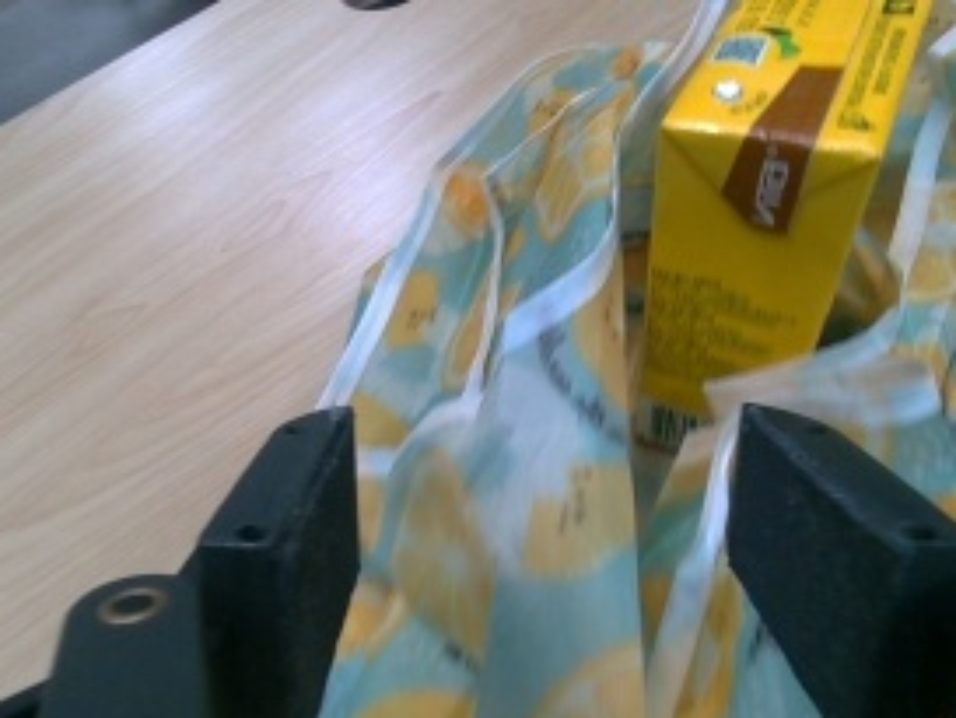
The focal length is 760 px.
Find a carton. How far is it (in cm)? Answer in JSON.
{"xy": [779, 124], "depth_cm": 14.1}
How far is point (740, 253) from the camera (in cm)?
15.9
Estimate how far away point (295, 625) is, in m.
0.074
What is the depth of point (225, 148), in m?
0.356
